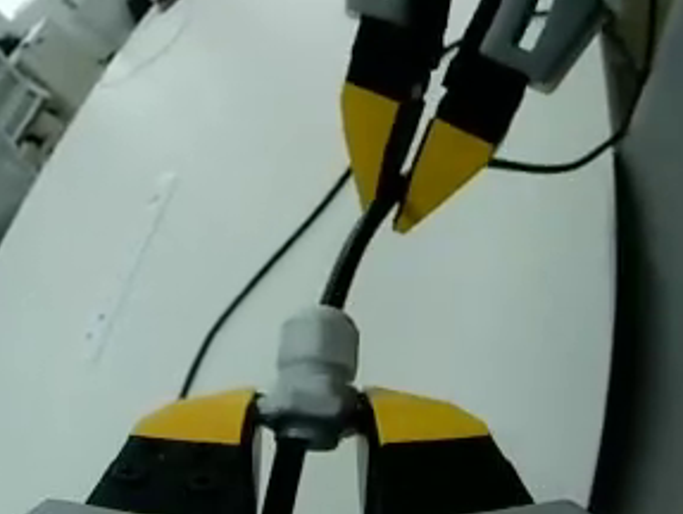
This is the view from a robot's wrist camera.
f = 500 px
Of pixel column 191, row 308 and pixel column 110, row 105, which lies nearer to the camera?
pixel column 191, row 308
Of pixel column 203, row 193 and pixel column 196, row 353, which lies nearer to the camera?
pixel column 196, row 353
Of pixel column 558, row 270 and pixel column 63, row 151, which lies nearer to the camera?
pixel column 558, row 270
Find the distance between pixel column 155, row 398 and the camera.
approx. 50.0 centimeters
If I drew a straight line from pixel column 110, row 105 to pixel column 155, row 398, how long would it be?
approx. 75.7 centimeters
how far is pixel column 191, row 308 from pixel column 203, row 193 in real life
approx. 17.1 centimeters
